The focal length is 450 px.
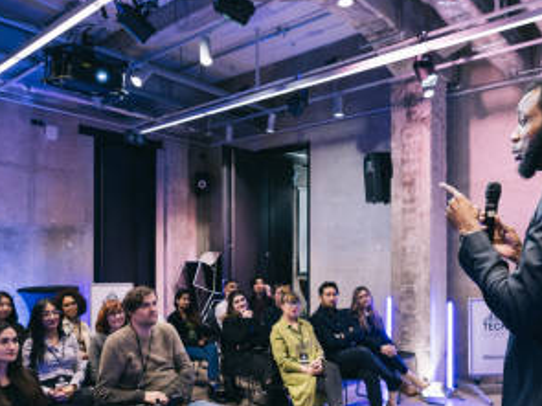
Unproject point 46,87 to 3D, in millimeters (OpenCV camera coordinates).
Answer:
(-3037, -1516, 6531)

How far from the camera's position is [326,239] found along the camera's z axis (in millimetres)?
7148

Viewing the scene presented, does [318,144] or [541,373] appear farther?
[318,144]

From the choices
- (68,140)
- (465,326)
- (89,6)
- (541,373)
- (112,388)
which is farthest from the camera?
(68,140)

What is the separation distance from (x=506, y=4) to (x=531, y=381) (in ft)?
16.3

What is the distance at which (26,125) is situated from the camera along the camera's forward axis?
7002 millimetres

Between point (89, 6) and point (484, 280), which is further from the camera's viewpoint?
point (89, 6)

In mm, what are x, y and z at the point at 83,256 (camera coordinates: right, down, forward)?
(-2967, 893, 7256)

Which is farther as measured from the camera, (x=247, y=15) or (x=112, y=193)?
(x=112, y=193)

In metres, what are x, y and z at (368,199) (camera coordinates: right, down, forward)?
(1.33, -0.01, 6.13)

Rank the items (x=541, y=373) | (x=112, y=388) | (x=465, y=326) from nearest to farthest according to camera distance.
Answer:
(x=541, y=373)
(x=112, y=388)
(x=465, y=326)

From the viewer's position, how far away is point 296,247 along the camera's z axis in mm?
8748

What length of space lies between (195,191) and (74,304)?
15.7ft

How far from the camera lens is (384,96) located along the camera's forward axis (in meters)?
6.78

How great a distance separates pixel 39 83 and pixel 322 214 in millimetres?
4414

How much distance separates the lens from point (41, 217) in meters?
6.92

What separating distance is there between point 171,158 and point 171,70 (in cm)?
207

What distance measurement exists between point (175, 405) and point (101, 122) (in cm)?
636

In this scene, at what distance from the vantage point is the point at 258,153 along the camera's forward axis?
8.55m

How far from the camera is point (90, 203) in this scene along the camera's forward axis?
295 inches

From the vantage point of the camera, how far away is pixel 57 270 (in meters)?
6.93

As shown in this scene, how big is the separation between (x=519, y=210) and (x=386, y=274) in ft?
6.37

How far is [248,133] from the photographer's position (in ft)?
28.1
